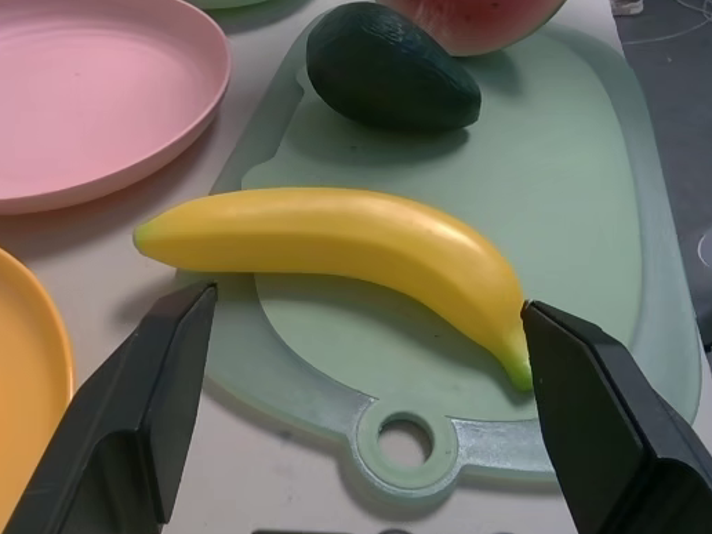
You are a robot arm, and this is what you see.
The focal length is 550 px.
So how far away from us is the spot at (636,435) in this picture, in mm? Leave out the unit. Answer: 83
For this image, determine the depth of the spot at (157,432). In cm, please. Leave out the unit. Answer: 8.2
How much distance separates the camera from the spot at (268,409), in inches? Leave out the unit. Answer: 7.5
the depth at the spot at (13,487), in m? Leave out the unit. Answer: 0.162
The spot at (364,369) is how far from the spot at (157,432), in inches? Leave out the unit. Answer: 4.9
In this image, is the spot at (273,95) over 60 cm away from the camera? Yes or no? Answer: No
